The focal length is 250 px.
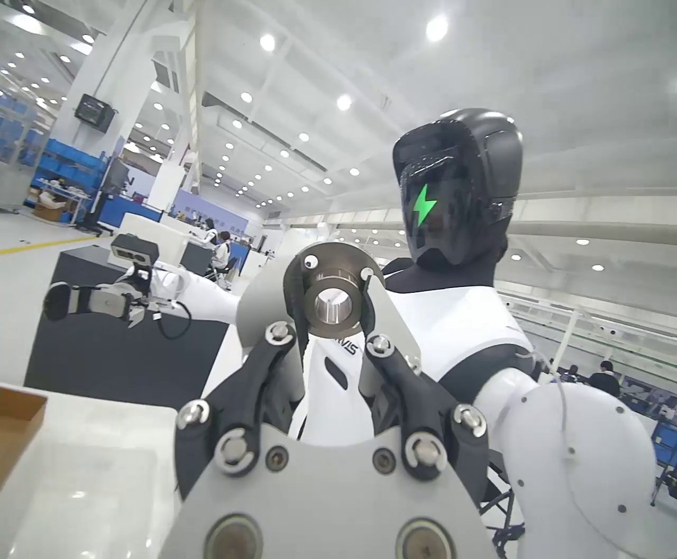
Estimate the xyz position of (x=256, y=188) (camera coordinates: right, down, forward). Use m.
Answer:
(-2.335, -3.034, 8.050)

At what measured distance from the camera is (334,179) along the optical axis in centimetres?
765.4

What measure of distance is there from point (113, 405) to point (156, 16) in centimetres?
690.7

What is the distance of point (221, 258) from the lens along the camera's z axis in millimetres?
4690

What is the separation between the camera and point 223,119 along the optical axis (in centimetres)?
692.2

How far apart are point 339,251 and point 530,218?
7305mm

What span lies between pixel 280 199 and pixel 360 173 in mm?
2890

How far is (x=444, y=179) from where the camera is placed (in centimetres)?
35.6

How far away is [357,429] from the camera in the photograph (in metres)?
0.32

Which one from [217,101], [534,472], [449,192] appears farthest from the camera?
[217,101]

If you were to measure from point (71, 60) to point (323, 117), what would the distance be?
18.456 ft

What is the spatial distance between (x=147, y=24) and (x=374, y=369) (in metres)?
7.50

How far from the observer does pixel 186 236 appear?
1.28m

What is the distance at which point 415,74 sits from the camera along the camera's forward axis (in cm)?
411.5

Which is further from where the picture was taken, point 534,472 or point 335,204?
point 335,204

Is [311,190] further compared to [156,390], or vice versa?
[311,190]

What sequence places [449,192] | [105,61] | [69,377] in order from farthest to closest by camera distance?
[105,61] > [69,377] > [449,192]

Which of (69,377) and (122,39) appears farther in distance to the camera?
(122,39)

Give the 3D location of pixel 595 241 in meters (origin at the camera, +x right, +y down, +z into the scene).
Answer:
(6.038, -0.938, 5.337)

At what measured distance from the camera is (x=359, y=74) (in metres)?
4.47

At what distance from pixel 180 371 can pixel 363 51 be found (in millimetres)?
5343

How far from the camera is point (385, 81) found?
14.528ft

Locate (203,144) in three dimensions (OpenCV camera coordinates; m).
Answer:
(-3.747, -4.109, 7.347)
